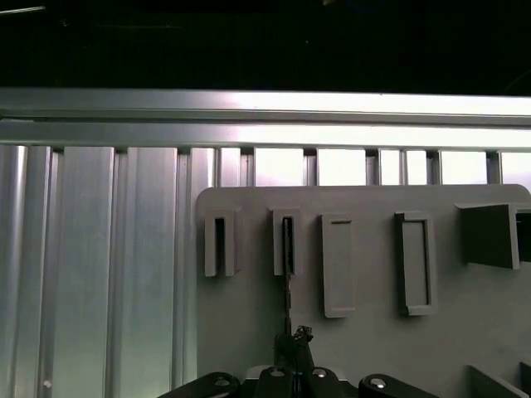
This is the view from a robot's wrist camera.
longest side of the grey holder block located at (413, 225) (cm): 5.9
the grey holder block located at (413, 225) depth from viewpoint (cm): 19.1
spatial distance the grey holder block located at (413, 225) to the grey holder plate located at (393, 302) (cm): 4.7
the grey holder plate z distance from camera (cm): 19.6
